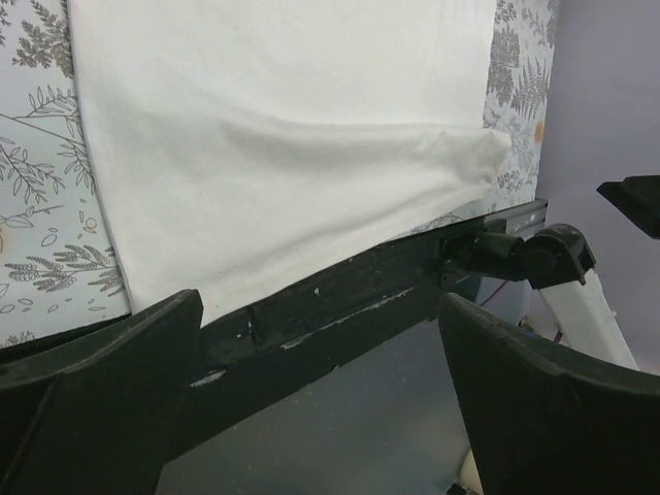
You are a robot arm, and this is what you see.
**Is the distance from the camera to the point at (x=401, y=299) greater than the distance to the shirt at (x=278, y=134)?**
yes

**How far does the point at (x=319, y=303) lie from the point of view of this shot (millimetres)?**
395 millimetres

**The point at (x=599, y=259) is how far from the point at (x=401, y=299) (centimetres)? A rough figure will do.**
49 centimetres

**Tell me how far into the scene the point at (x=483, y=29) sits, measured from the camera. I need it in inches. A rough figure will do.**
20 inches

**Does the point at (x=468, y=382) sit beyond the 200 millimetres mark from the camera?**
no

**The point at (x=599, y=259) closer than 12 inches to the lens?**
no

